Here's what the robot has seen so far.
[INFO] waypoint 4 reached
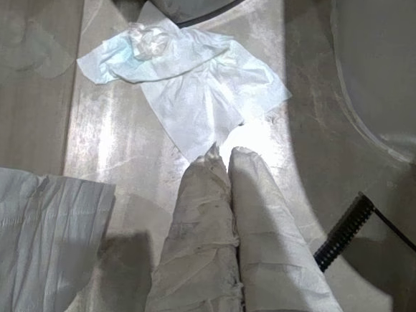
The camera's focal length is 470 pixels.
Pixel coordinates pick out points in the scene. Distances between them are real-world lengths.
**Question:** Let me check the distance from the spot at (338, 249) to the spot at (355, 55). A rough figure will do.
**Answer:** 256 mm.

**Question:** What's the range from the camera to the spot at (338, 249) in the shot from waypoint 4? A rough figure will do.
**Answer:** 635 mm.

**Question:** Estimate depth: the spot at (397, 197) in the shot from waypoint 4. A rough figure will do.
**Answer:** 650 mm.

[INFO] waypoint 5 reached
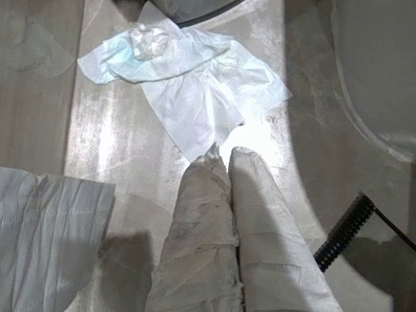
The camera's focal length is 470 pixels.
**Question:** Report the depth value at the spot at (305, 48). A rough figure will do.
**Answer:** 662 mm.

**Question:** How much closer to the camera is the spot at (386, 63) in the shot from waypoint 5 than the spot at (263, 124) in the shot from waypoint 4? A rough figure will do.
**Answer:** 135 mm.

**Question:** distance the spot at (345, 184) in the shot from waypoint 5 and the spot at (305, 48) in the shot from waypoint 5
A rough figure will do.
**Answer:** 197 mm.

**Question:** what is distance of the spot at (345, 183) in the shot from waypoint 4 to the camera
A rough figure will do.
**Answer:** 649 mm.

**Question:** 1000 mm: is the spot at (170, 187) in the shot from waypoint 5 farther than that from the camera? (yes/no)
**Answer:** No.

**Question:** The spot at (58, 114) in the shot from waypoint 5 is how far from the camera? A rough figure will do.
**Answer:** 588 mm.

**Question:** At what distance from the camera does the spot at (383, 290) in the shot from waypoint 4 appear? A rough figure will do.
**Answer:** 637 mm.

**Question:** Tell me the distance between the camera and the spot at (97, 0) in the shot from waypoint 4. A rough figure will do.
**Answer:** 667 mm.

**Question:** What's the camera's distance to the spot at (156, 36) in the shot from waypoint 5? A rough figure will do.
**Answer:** 633 mm.

